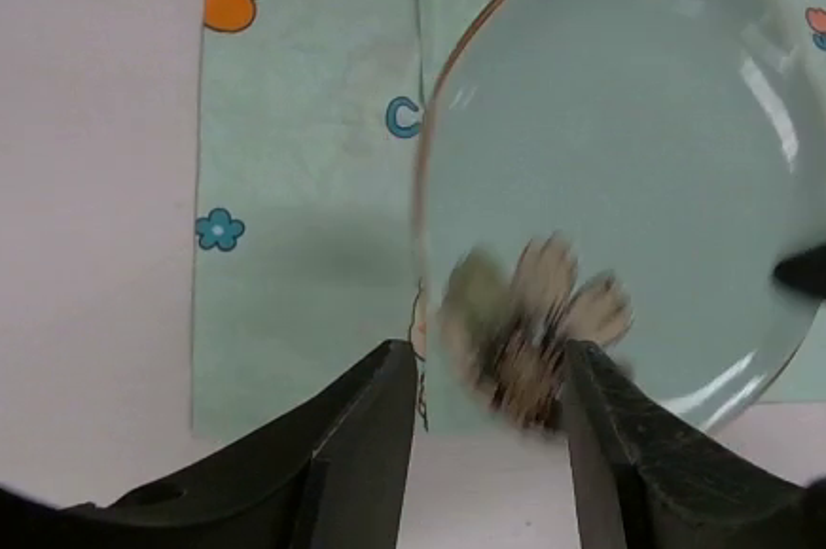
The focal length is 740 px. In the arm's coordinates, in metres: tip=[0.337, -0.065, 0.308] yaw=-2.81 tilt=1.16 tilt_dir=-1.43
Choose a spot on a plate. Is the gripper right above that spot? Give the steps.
Plate: at (626, 156)
Where the gripper would land: (304, 413)
Offset right in the picture ≈ 0.091 m
Offset up in the picture ≈ 0.090 m
Picture right, in the arm's axes = (cos(yaw), sin(yaw)) = (cos(-2.81), sin(-2.81)) = (-0.946, -0.326)
Picture up, in the arm's axes = (-sin(yaw), cos(yaw)) = (0.326, -0.946)
Move = offset right × picture right + offset up × picture up = 0.091 × (-0.946, -0.326) + 0.090 × (0.326, -0.946) = (-0.057, -0.115) m
New position = tip + move = (0.337, -0.065) + (-0.057, -0.115) = (0.280, -0.180) m
Distance to move = √((-0.057)² + (-0.115)²) = 0.128 m
Lined up (within 0.02 m)? 0.128 ≥ 0.02, so no
